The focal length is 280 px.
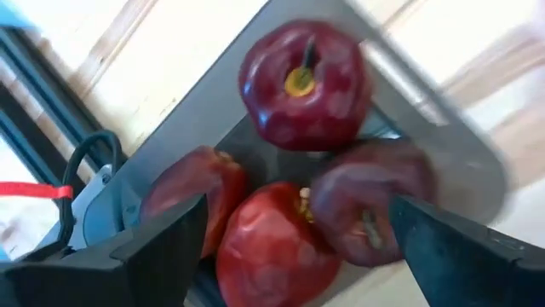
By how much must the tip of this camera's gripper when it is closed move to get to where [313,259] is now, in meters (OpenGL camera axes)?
(0.011, -0.036, -0.038)

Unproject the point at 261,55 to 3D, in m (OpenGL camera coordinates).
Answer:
(-0.006, 0.048, -0.132)

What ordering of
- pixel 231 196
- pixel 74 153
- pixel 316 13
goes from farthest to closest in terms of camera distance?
1. pixel 74 153
2. pixel 316 13
3. pixel 231 196

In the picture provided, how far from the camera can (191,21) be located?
0.721ft

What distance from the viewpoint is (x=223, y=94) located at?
222 millimetres

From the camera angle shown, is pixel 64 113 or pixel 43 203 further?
pixel 43 203

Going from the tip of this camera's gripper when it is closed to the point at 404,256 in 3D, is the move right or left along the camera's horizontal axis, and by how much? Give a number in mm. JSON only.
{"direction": "right", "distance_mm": 35}

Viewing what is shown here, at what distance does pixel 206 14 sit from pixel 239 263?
0.185 meters

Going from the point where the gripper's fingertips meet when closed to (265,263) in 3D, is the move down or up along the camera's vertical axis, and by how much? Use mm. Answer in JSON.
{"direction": "down", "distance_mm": 37}

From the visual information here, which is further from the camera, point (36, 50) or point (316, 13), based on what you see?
point (36, 50)

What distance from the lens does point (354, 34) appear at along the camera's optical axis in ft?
0.636

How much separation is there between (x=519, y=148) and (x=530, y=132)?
1.2 cm

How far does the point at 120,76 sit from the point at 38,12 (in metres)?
0.102

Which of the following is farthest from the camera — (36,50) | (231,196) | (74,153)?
(36,50)

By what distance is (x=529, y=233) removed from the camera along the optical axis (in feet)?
0.607

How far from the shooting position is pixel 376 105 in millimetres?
196

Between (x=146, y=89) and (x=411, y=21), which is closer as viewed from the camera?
(x=411, y=21)

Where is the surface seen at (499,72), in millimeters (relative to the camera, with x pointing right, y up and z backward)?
(146, 55, -177)

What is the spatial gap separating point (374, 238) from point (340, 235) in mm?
16

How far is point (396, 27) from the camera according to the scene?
18.7 cm

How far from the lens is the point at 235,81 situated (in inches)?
8.58

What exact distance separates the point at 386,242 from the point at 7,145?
1.125 feet

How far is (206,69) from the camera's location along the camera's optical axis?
0.729 feet

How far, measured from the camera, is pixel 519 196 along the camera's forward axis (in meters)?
0.183

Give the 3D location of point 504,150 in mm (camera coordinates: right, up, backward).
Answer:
(153, 4, -182)

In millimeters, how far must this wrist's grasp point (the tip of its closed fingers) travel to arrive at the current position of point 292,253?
48

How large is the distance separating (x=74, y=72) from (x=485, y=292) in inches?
12.53
